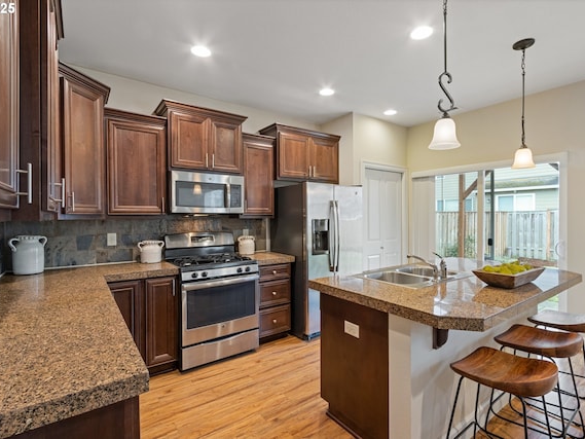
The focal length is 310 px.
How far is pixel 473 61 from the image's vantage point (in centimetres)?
277

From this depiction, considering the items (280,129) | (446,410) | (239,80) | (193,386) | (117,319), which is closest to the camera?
(117,319)

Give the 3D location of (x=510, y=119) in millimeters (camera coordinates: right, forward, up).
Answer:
(2593, 3669, 1186)

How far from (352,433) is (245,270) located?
166 cm

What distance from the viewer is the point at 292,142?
386 centimetres

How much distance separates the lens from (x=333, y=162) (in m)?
4.24

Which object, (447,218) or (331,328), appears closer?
(331,328)

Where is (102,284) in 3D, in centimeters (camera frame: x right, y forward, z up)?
(-127, 210, -43)

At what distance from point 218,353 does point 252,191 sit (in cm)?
174

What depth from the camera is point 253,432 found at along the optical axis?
201cm

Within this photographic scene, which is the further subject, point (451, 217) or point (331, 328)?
point (451, 217)

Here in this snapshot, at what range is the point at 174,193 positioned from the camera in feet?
9.93

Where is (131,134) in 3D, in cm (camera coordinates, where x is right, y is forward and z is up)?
(-146, 286, 78)

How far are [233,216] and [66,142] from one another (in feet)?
6.07

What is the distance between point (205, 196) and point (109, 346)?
2304 millimetres

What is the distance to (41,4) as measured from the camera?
1292mm

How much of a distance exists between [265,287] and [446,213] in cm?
291

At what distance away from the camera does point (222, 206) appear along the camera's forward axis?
131 inches

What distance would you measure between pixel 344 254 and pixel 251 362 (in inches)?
61.4

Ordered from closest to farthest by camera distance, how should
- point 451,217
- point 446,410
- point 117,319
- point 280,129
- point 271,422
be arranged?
point 117,319 < point 446,410 < point 271,422 < point 280,129 < point 451,217

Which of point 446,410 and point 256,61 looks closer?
point 446,410

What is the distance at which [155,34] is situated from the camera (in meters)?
2.39

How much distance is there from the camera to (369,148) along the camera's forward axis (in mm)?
4296
